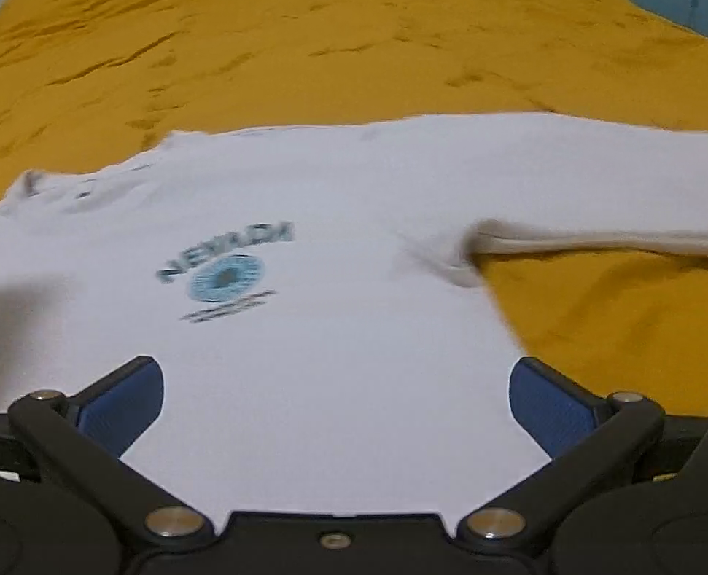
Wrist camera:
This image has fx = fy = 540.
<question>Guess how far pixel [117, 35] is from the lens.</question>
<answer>The depth is 97.8 centimeters.</answer>
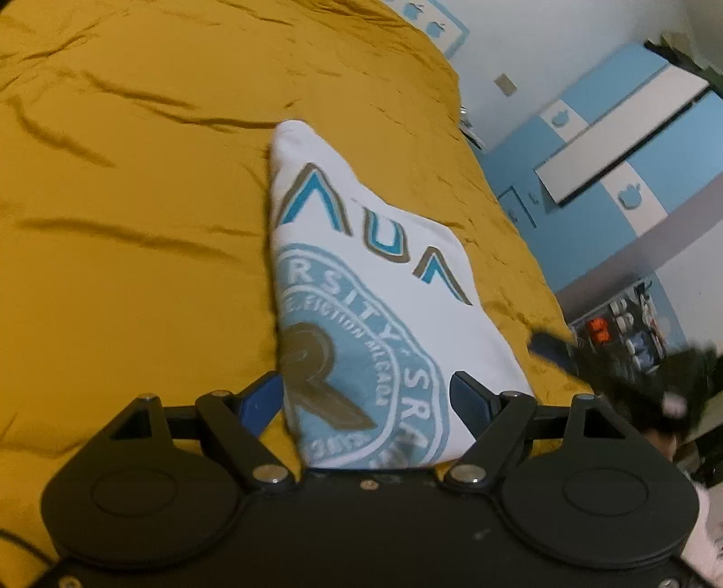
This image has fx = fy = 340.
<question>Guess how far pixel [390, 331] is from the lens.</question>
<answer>The depth is 21.7 centimeters.</answer>
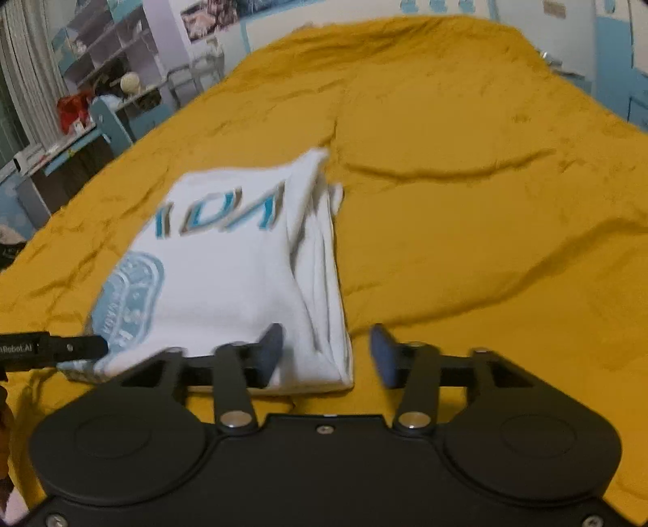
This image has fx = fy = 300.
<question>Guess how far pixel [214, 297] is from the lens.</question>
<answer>The depth is 19.1 centimeters.</answer>
